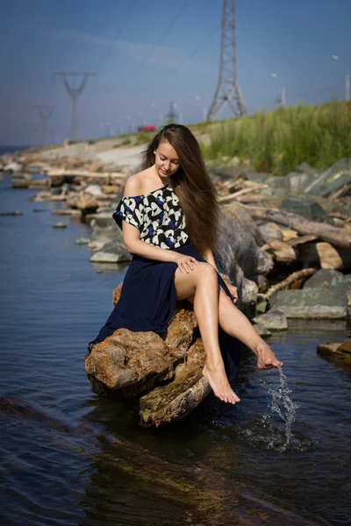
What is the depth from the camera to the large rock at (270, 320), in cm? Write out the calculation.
Opposite edges: (252, 320), (287, 320)
Physical size across the line of sight ≈ 38.5 cm
Apparent size = 287 − 252 = 35 px
Focal length ≈ 710 px
Depth = focal length × physical size / apparent size = 710 × 38.5 / 35 = 781.0 cm
